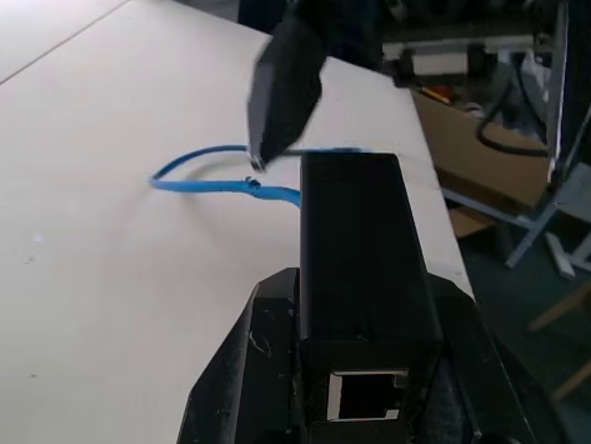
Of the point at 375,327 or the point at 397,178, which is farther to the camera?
the point at 397,178

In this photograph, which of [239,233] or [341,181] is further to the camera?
[239,233]

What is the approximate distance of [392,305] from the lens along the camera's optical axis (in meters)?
0.069

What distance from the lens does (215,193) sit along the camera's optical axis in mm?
361

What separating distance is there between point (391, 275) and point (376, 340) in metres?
0.013

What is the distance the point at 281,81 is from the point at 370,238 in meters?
0.086

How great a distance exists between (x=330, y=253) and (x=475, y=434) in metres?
0.034

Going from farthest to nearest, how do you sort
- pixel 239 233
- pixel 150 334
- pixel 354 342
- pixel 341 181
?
pixel 239 233 → pixel 150 334 → pixel 341 181 → pixel 354 342

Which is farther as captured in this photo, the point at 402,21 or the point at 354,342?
the point at 402,21

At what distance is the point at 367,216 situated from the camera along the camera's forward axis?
0.085 m

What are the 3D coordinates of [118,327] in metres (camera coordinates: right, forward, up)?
(-0.090, 0.247, -0.053)

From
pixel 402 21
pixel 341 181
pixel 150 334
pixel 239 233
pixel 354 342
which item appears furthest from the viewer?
pixel 239 233

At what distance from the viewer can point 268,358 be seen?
6.5 cm

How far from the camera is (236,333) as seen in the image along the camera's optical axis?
0.236 feet

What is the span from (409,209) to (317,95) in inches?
3.78

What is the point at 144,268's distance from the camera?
0.931ft

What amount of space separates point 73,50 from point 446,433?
502 millimetres

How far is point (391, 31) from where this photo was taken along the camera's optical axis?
0.512ft

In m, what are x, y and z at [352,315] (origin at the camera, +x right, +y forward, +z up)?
(0.008, 0.067, -0.013)

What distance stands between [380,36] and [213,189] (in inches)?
8.42

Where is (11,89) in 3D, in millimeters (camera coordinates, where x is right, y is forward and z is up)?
(-221, 388, 103)

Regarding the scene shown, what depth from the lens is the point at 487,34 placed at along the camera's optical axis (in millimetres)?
149

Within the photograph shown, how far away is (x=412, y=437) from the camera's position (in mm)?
75
